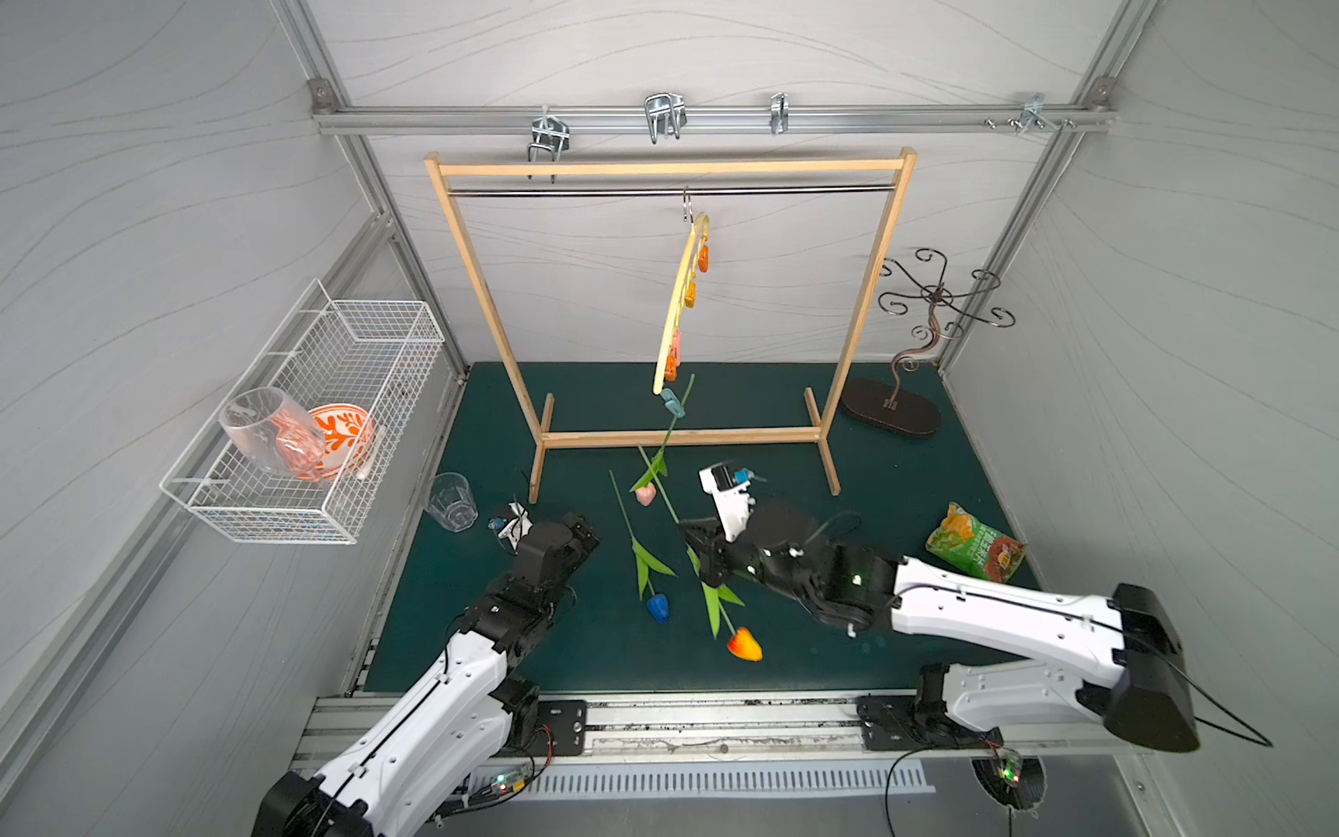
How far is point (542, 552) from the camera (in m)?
0.62
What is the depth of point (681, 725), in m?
0.77
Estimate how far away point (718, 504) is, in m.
0.62
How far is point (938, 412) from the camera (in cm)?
113.0
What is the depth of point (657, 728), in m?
0.77
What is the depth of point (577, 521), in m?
0.77
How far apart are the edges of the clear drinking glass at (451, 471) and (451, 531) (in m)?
0.11
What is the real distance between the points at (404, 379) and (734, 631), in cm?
56.9
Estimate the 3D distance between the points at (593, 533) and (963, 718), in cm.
53.5
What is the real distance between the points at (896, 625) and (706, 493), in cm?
25.0
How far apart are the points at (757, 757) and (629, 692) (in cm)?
20.9
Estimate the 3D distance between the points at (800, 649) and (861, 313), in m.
0.55
